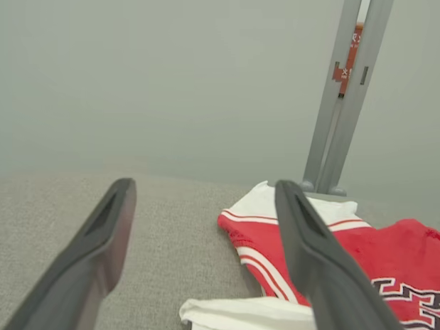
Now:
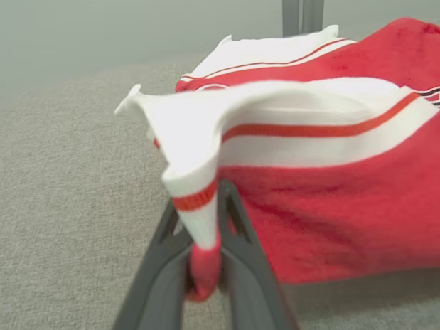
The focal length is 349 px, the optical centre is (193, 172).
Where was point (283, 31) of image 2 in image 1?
[304, 175]
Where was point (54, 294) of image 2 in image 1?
out of view
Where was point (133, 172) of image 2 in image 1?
[170, 292]
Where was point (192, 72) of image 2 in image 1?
[231, 208]
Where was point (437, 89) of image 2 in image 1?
[430, 293]
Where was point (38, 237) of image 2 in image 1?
out of view
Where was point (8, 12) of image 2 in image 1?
[78, 93]
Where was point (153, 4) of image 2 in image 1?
[201, 123]
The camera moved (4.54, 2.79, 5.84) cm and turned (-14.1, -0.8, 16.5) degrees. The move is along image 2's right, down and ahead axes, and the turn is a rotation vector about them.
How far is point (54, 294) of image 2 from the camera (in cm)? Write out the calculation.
Same point in image 1: out of view, so can't triangulate
Depth by eye ≈ 18.5 cm
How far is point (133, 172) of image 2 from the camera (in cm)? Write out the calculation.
Same point in image 1: (170, 292)
Lens distortion: small
Corrected for the turn = (170, 292) rotated by (14.1, 0.8, -16.5) degrees = (197, 204)
Shift in x = 197 - 133 = 64 px
Pixels from centre = 197 - 193 = 4 px
Depth = (focal length × move right - pixels from centre × move ahead) / shift = (349 × 4.54 - 4 × 5.84) / 64 = (1584.46 - 23.36) / 64 = 1561.1 / 64 = 24.4 cm
